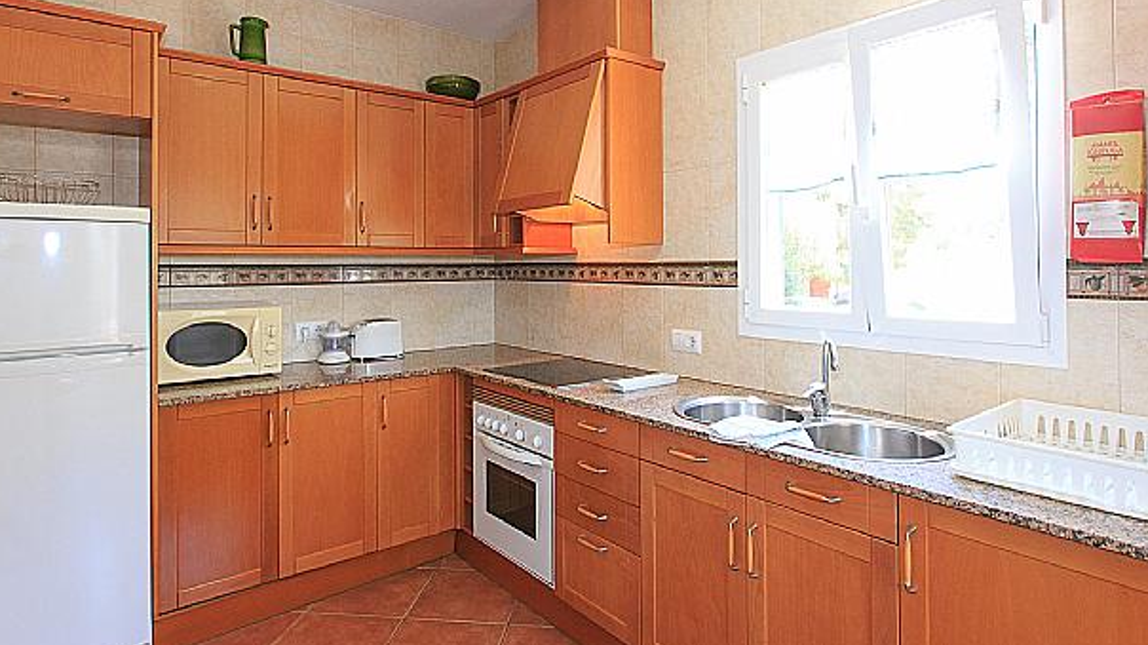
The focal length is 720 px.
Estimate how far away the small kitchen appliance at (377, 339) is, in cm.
356.1
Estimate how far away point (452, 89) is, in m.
3.811
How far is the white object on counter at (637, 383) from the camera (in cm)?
281.2
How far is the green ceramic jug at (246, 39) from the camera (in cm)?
317.0
